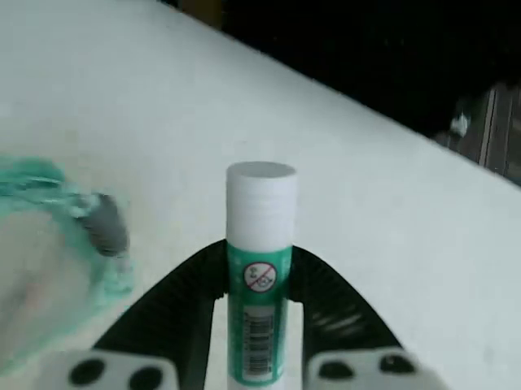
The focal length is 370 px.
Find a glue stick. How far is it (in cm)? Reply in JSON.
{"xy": [261, 188], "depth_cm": 11.5}
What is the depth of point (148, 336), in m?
0.088
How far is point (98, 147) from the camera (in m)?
0.363
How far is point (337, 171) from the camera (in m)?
0.405
